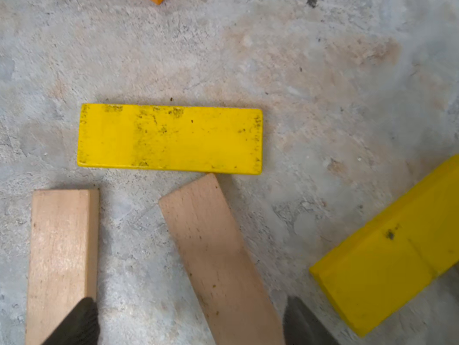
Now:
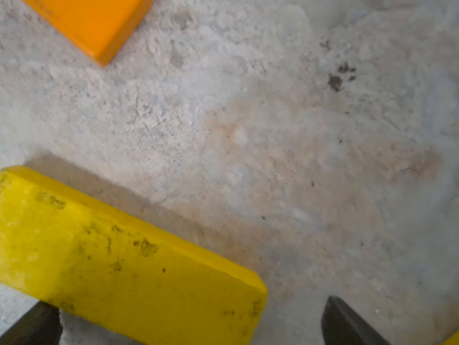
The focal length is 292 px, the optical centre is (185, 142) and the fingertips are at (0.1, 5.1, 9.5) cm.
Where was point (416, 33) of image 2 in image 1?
out of view
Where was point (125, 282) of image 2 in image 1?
[172, 137]
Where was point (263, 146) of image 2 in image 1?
[263, 46]
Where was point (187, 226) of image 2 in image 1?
[214, 100]
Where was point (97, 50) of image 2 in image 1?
out of view
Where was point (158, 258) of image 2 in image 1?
[186, 115]
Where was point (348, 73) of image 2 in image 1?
out of view
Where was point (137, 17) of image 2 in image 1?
out of view
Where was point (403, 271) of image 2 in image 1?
[377, 129]
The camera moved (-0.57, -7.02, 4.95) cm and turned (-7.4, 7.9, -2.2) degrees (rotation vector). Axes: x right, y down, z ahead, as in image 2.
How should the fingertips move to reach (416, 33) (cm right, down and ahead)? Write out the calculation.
In image 1: out of view, so can't triangulate
Depth ≈ 11.4 cm
Right of the camera ≈ 9.1 cm
Down from the camera ≈ -4.0 cm
Offset = (right, down, depth) - fingertips = (9.1, -4.0, 11.4) - (0.1, 5.1, 9.5) = (9.0, -9.1, 1.9) cm
Is that point where the fingertips would close? no
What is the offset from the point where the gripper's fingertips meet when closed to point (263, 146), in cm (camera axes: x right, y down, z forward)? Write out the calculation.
In image 1: (263, 46)
Lens distortion: small
Without the rotation = (263, 46) rotated by (7.4, -7.9, 2.2) degrees = (228, 8)
Shift in y = 8 - 146 = -138 px
Pixels from centre = 8 - 142 = -134 px
Depth = (focal length · move down - pixels from centre · move ahead) / shift = (292 · (-7.02) - (-134) · 4.95) / (-138) = (-2049.84 - (-663.3)) / (-138) = -1386.54 / (-138) = 10.0 cm
Right of the camera = (x - centre x) · depth / focal length = (263 - 185) · 10.0 / 292 = 2.7 cm
Down from the camera = (y - centre y) · depth / focal length = (146 - 142) · 10.0 / 292 = 0.1 cm
Offset = (right, down, depth) - fingertips = (2.7, 0.1, 10.0) - (0.1, 5.1, 9.5) = (2.6, -5.0, 0.5) cm
Is that point where the fingertips would close? no
